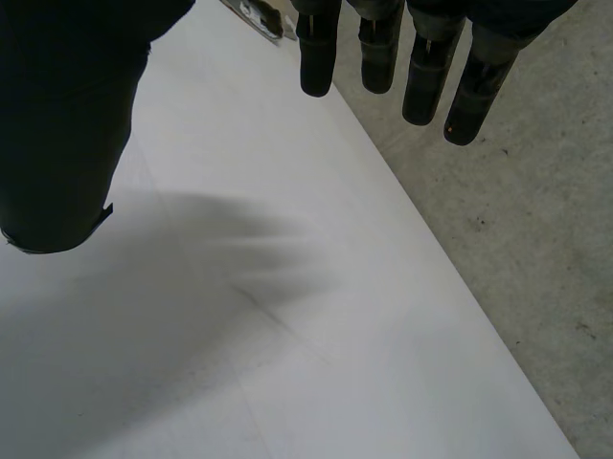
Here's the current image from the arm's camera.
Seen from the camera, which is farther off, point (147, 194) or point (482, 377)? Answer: Point (482, 377), by depth.
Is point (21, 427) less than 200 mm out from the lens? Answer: yes
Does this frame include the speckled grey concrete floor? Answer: yes
